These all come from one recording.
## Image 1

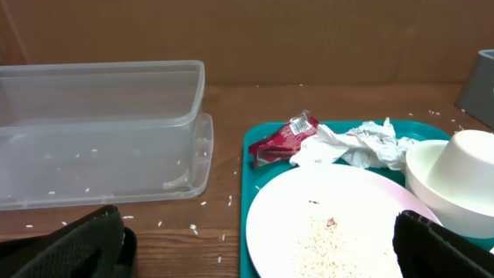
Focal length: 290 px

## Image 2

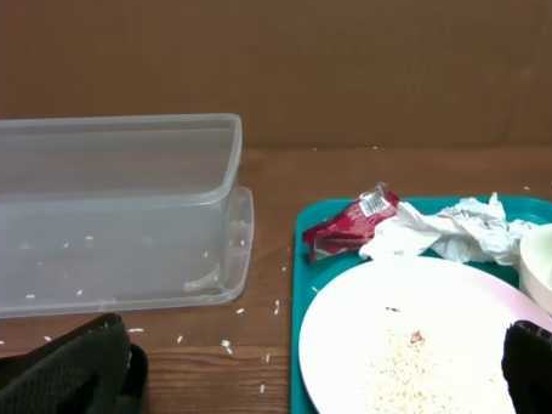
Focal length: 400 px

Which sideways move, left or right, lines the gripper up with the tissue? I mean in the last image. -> right
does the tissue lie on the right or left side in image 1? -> right
